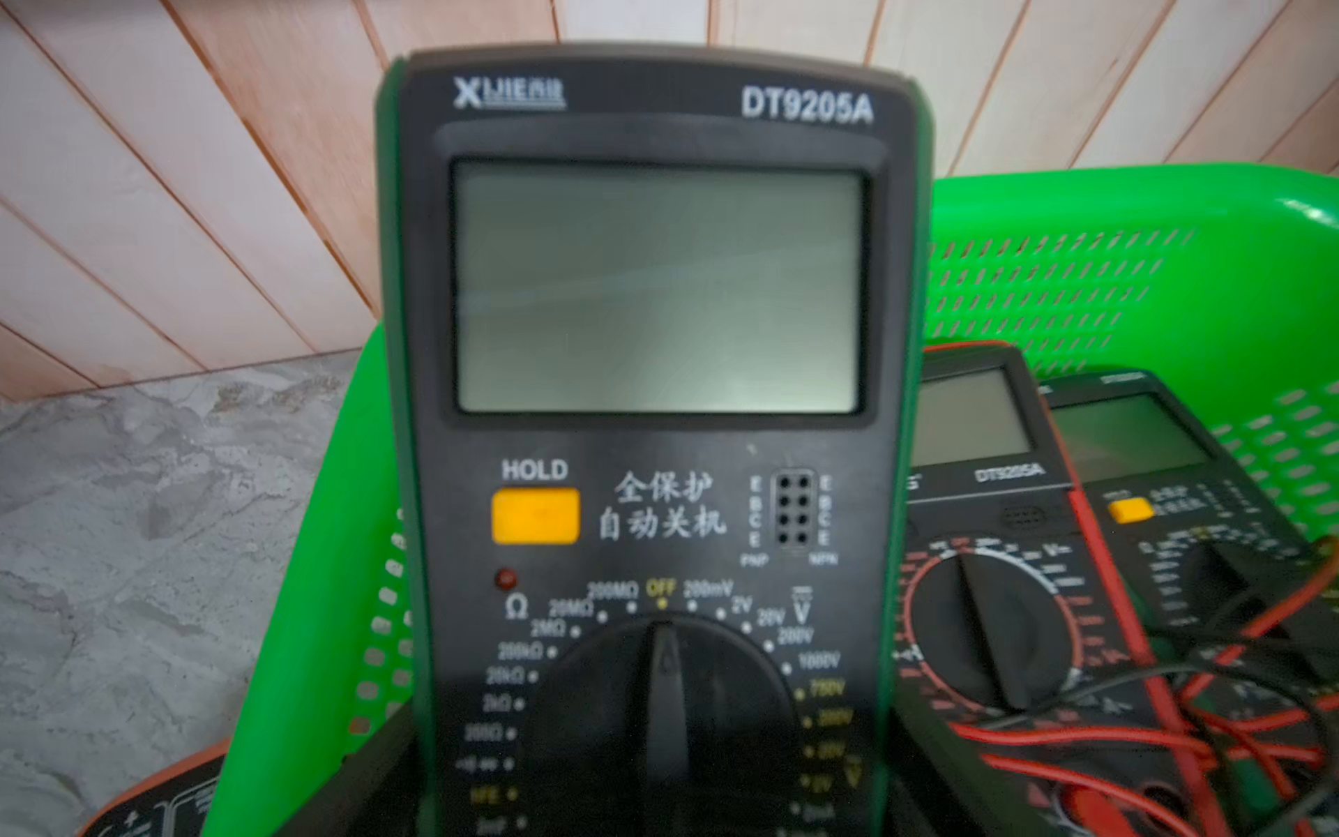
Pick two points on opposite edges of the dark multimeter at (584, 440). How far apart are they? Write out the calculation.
Real span ≈ 7.5 cm
Endpoints: (396, 440), (912, 440)
Span in pixels = 912 - 396 = 516 px
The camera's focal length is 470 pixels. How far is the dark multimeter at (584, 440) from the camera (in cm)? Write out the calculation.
Depth = focal length * real span / span in pixels = 470 * 7.5 / 516 = 6.8 cm
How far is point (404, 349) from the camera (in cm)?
6.6
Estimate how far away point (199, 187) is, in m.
0.216
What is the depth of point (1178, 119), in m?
0.260
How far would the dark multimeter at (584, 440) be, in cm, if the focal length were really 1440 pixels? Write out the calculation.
Depth = focal length * real span / span in pixels = 1440 * 7.5 / 516 = 20.9 cm
